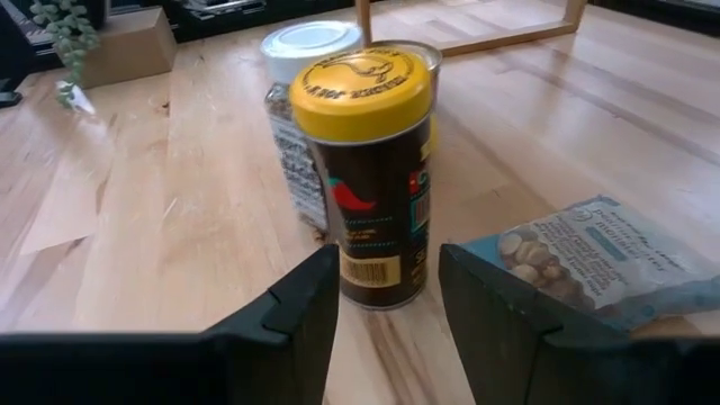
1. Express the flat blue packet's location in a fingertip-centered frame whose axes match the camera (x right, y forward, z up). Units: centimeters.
[9.1, 4.6, -0.7]
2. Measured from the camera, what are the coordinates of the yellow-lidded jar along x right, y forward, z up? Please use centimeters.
[0.4, 12.1, 1.1]
